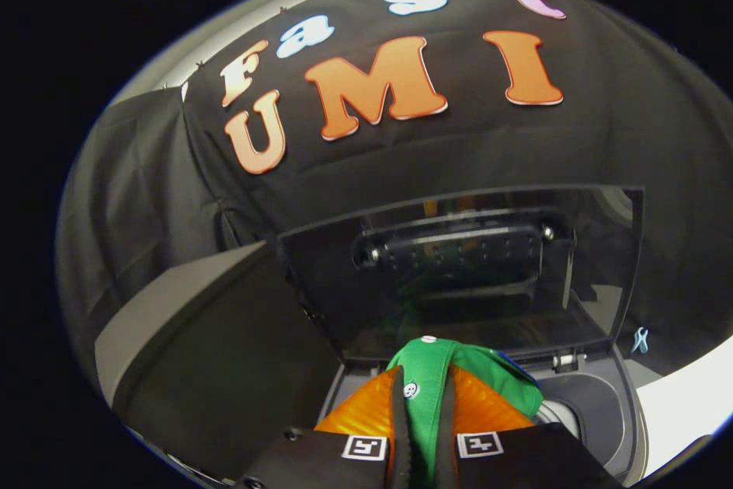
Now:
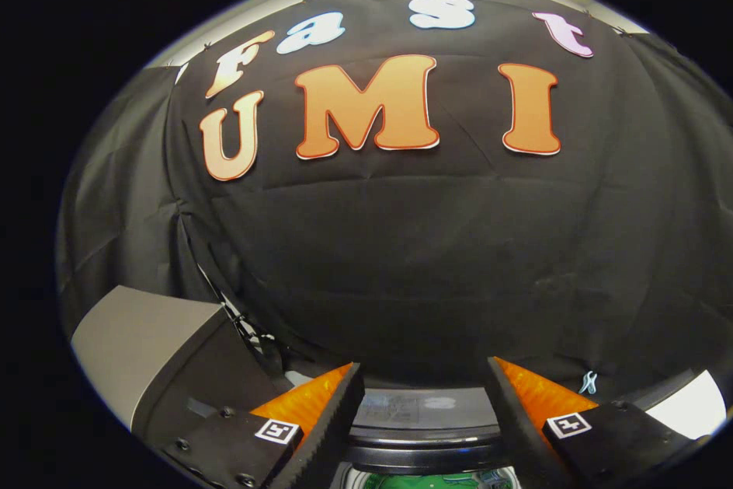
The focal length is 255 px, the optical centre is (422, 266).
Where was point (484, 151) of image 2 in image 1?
[492, 107]
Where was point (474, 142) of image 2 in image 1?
[481, 101]
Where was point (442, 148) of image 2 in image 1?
[452, 110]
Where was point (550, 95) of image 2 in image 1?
[538, 53]
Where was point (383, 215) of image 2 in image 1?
[412, 178]
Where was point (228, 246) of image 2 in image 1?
[276, 231]
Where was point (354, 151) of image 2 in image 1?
[373, 126]
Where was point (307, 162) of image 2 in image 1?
[333, 142]
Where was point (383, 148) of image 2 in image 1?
[399, 118]
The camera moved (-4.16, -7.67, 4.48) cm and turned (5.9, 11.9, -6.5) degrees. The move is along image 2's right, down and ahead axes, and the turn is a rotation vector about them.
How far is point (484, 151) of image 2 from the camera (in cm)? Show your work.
In image 1: (492, 107)
Lens distortion: too large to triangulate
Estimated depth ~ 56.6 cm
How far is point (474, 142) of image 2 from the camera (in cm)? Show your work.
In image 1: (481, 101)
Lens distortion: too large to triangulate
Estimated depth ~ 55.7 cm
